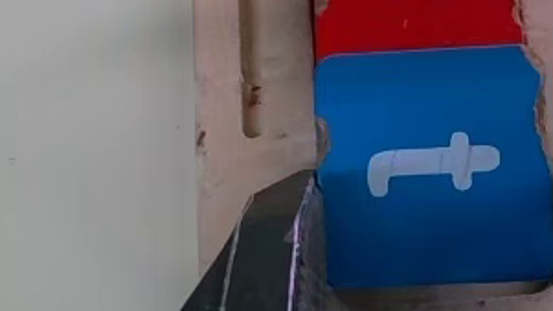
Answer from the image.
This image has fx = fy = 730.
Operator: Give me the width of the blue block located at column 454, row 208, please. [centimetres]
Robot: ~2.9 cm
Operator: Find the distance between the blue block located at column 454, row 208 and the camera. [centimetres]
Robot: ~9.2 cm
